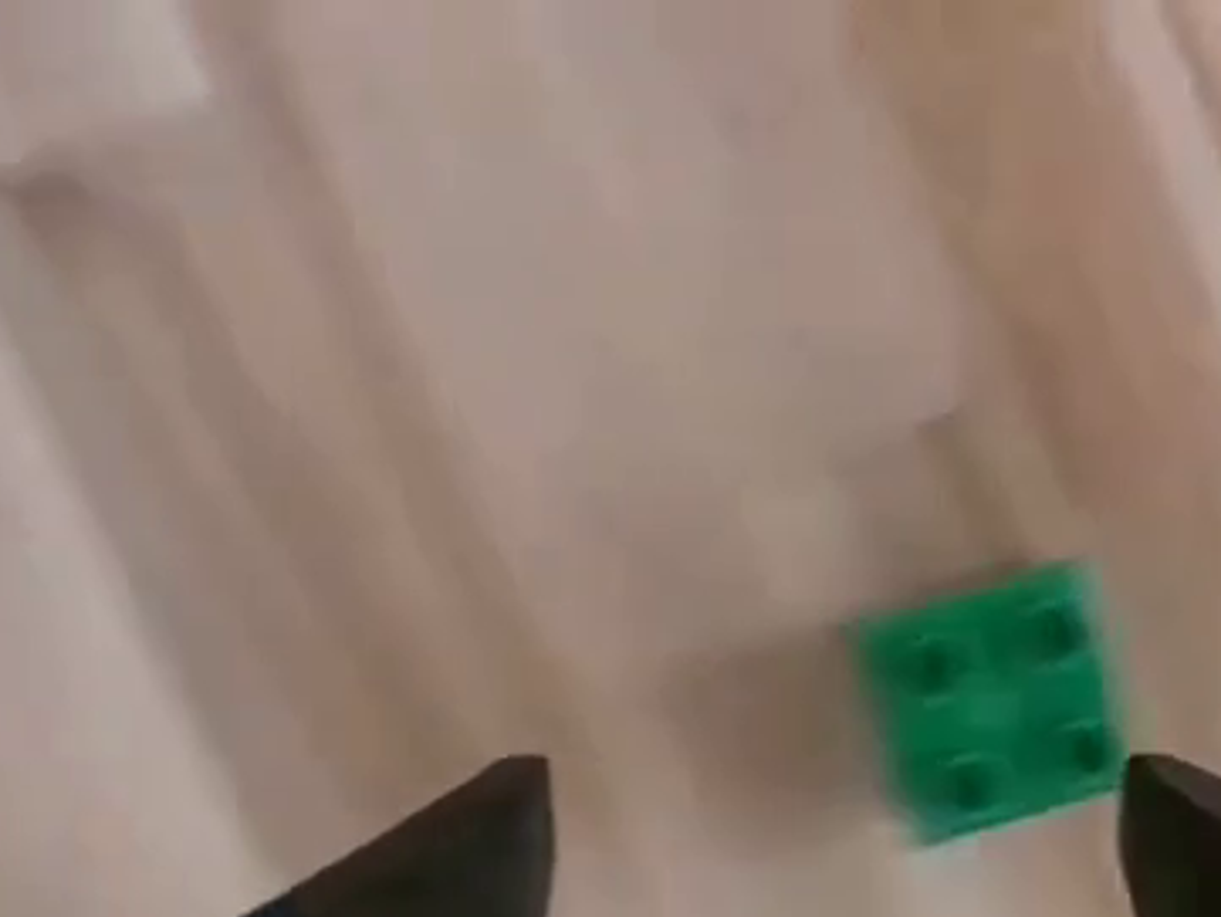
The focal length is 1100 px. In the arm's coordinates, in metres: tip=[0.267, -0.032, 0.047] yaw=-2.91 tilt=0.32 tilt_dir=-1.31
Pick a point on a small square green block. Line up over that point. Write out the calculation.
Small square green block: at (982, 664)
Going straight down, the gripper lands at: (820, 715)
Offset right in the picture ≈ 0.023 m
Offset up in the picture ≈ 0.009 m
Picture right, in the arm's axes = (cos(yaw), sin(yaw)) = (cos(-2.91), sin(-2.91)) = (-0.973, -0.230)
Picture up, in the arm's axes = (-sin(yaw), cos(yaw)) = (0.230, -0.973)
Move = offset right * picture right + offset up * picture up = 0.023 * (-0.973, -0.230) + 0.009 * (0.230, -0.973) = (-0.020, -0.014) m
Target = tip + move = (0.267, -0.032) + (-0.020, -0.014) = (0.247, -0.046) m
Distance to move = sqrt((-0.020)^2 + (-0.014)^2) = 0.024 m
Already lined up (within 0.02 m)? 0.024 >= 0.02, so no
